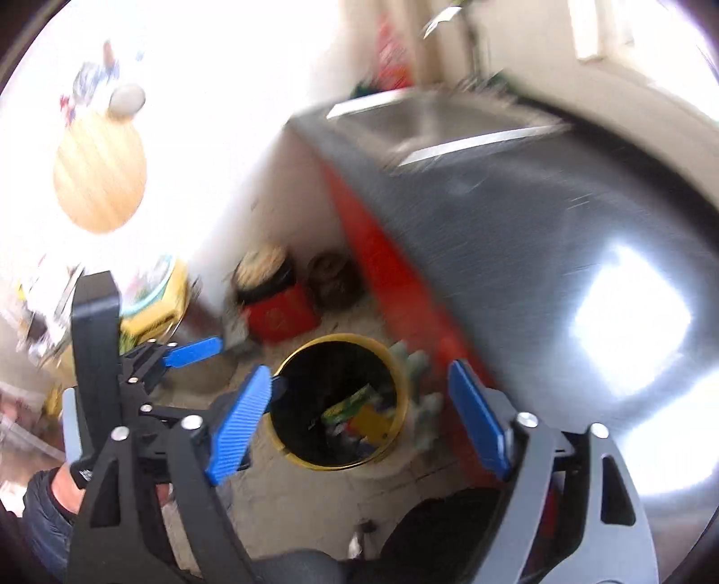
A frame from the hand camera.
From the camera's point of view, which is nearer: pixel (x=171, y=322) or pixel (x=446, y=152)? Pixel (x=446, y=152).
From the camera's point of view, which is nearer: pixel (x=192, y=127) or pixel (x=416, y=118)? Pixel (x=416, y=118).
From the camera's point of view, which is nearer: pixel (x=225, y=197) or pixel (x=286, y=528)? Pixel (x=286, y=528).
